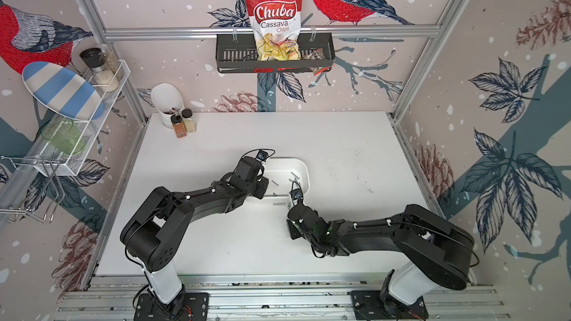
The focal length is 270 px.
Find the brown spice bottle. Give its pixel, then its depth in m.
(180, 130), 1.129 m
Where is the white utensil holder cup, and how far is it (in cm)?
(166, 98), 112.9 cm
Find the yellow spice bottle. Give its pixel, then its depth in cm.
(188, 119), 112.2 cm
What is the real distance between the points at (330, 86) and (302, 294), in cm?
82.6
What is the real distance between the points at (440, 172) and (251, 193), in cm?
72.9
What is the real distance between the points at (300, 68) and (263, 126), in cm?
36.1
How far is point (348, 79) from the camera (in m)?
1.164
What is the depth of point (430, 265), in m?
0.450
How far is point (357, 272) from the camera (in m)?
0.818
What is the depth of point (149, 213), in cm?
49.9
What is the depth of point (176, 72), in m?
1.110
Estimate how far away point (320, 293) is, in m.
0.783
